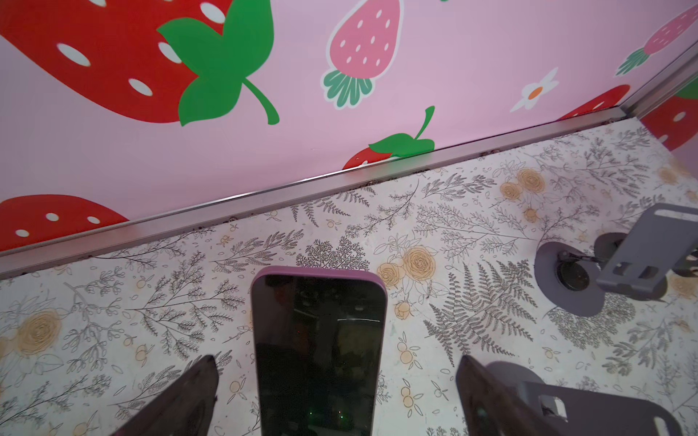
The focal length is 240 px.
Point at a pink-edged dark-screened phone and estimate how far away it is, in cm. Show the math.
Location: (318, 311)
Edges: (255, 351), (380, 351)
Span in pixels = 380 - 255 = 125 px
Real span ≈ 6.9 cm
Depth = focal length * real span / span in pixels = 240 * 6.9 / 125 = 13.2 cm
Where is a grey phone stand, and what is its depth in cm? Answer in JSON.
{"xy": [570, 285], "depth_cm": 28.8}
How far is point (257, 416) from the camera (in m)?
0.230
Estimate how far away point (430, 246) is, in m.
0.305
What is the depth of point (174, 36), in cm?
17.5
